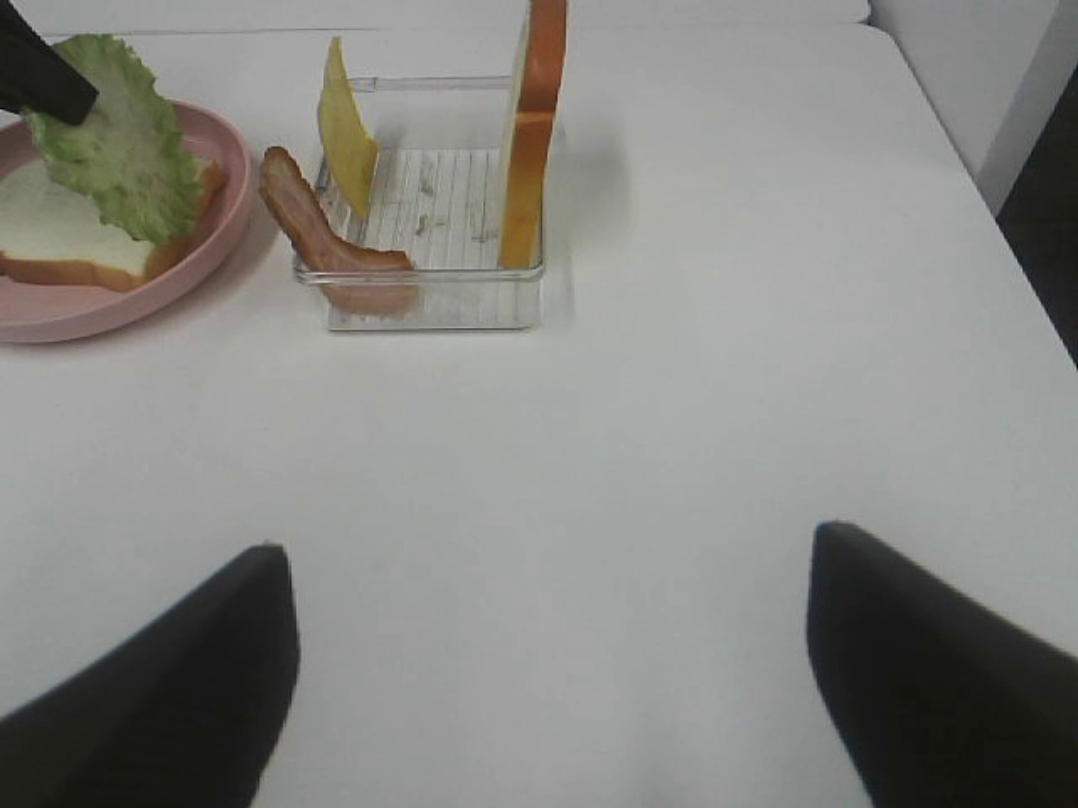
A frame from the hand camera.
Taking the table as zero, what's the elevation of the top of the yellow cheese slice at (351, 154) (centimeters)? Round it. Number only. 7
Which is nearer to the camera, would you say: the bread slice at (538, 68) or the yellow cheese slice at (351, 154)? bread slice
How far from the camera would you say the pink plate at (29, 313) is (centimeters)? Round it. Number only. 48
